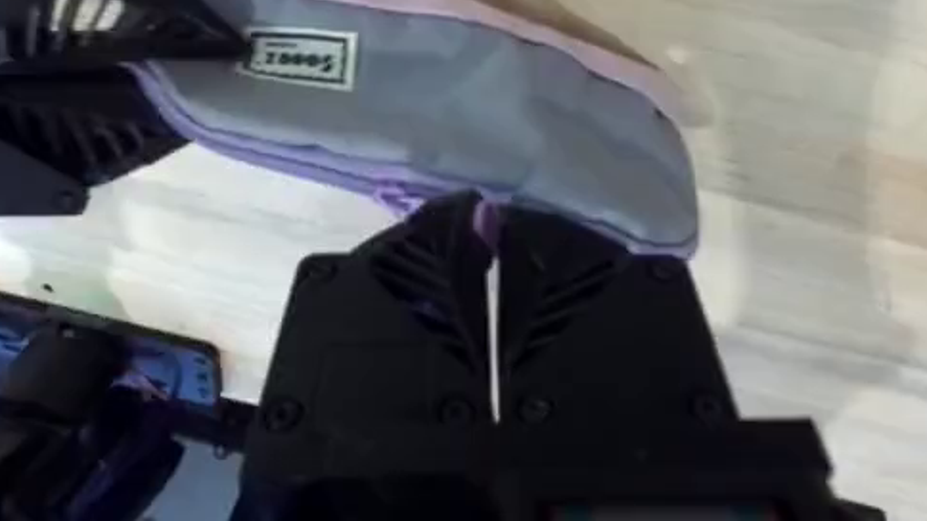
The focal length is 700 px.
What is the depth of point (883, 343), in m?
0.395
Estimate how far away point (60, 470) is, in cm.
43.4
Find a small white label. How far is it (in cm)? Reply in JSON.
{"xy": [299, 54], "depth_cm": 24.9}
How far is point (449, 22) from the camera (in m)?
0.257
